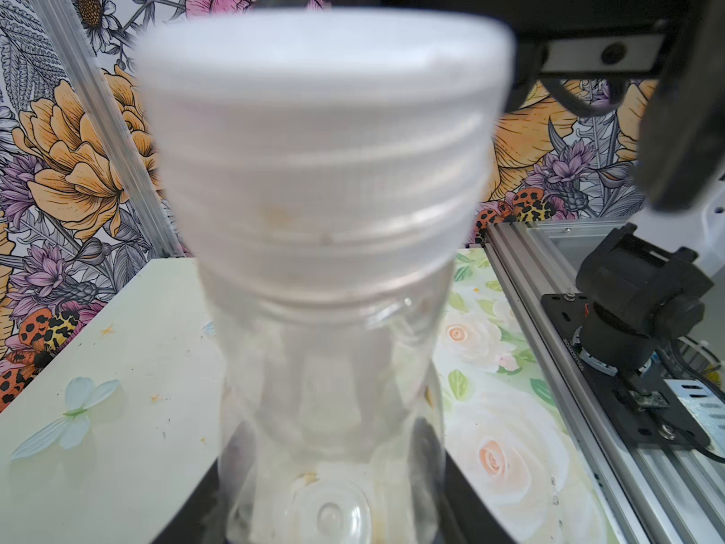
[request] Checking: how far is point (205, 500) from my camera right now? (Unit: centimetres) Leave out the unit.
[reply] 6.3
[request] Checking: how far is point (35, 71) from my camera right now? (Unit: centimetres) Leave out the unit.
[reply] 42.5
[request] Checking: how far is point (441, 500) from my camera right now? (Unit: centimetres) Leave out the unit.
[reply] 6.9
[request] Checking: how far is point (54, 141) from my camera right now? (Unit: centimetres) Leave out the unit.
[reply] 45.4
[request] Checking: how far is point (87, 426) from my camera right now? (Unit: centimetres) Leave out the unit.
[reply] 36.0
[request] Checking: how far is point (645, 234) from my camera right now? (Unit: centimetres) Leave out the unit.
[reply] 31.1
